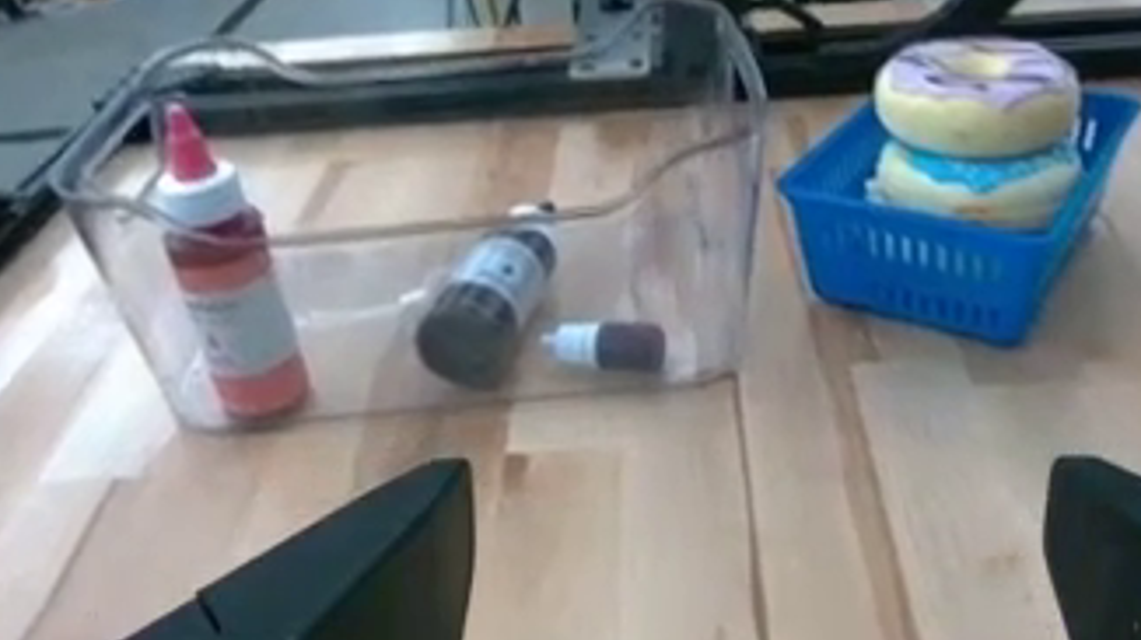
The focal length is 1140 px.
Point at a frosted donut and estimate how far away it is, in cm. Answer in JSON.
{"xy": [978, 99], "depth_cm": 44.0}
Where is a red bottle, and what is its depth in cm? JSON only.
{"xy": [222, 257], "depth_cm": 39.6}
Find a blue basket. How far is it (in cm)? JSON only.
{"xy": [929, 271], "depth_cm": 44.4}
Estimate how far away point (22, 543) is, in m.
0.386
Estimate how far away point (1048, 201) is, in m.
0.443
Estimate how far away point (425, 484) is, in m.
0.096
